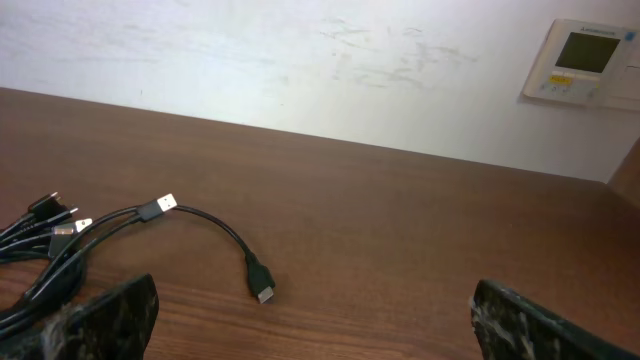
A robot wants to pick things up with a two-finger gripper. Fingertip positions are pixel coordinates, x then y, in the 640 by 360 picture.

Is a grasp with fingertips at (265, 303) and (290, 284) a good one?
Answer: No

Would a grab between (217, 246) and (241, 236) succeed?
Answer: Yes

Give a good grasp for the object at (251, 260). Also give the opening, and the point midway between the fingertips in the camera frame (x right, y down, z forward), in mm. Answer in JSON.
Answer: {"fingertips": [[224, 256], [251, 244]], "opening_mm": 32, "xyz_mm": [-81, 73, 332]}

